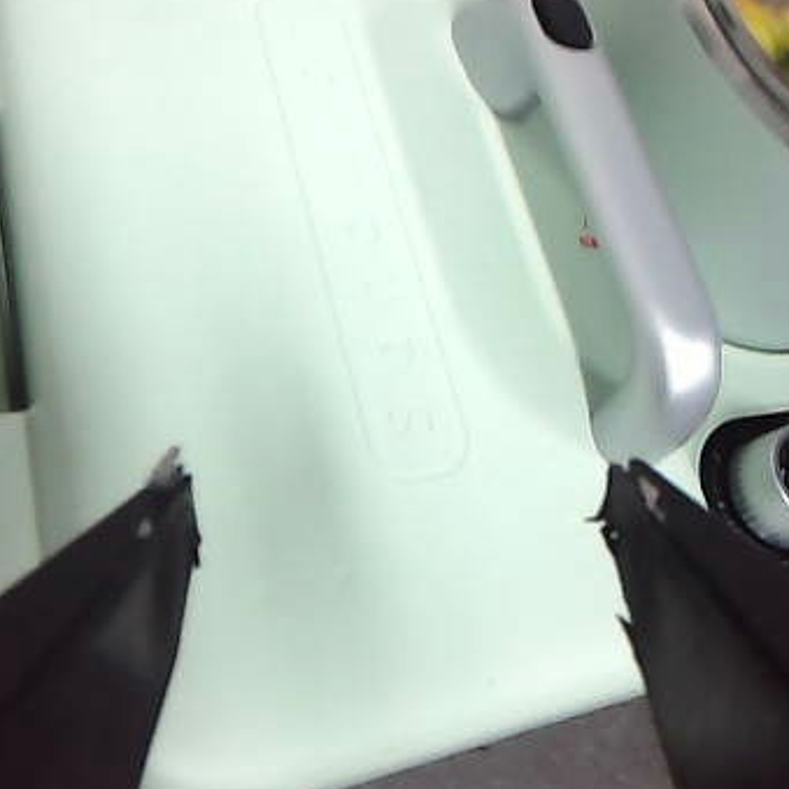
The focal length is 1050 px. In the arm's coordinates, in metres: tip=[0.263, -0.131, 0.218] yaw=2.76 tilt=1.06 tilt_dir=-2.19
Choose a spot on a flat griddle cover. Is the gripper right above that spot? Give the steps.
Flat griddle cover: pixel (250, 289)
Going straight down, the gripper lands at: (207, 678)
Gap right in the image ≈ -0.002 m
Gap up in the image ≈ 0.088 m
Image right, in the arm's axes = (cos(yaw), sin(yaw)) = (cos(2.76), sin(2.76)) = (-0.928, 0.372)
Image up, in the arm's axes = (-sin(yaw), cos(yaw)) = (-0.372, -0.928)
Move = gap right · image right + gap up · image up = -0.002 · (-0.928, 0.372) + 0.088 · (-0.372, -0.928) = (-0.031, -0.082) m
Target = tip + move = (0.263, -0.131) + (-0.031, -0.082) = (0.232, -0.213) m
Length of the move = √((-0.031)² + (-0.082)²) = 0.088 m
Lined up (within 0.02 m)? 0.088 ≥ 0.02, so no
